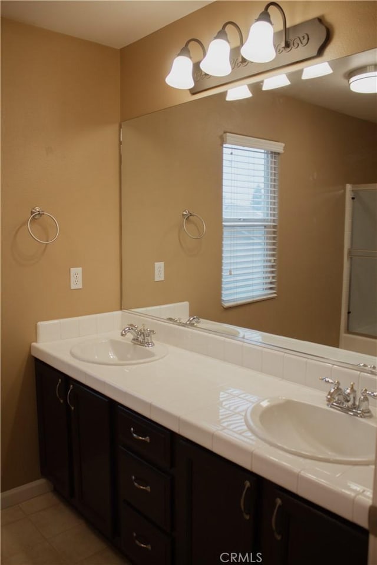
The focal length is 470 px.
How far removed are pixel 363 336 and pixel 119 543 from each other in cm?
137

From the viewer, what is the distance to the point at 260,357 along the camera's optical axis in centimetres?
202

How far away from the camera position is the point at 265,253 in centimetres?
207

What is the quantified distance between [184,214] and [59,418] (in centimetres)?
123

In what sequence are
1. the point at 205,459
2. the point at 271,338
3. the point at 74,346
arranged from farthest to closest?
the point at 74,346 > the point at 271,338 > the point at 205,459

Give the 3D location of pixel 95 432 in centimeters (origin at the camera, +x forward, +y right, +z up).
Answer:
(208, -42, -67)

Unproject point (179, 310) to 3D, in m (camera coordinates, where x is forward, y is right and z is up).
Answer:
(2.53, -0.05, -0.15)

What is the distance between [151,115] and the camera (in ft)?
8.43

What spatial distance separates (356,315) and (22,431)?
6.08ft

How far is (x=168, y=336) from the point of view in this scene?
2.53 meters

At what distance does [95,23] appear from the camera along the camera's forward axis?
2346 mm

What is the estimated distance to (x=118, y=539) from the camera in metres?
2.04

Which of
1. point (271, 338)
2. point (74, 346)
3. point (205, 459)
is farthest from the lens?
point (74, 346)

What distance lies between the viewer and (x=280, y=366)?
1.94 m

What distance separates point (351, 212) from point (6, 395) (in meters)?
1.92

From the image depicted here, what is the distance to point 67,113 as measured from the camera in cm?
252

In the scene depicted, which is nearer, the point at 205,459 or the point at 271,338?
the point at 205,459

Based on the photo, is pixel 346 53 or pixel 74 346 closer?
pixel 346 53

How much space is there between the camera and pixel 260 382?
1896 millimetres

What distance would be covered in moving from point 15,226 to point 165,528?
158 centimetres

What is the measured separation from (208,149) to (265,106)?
15.3 inches

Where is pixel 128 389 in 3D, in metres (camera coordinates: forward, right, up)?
(1.83, -0.24, -0.42)

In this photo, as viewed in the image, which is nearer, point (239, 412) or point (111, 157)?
point (239, 412)
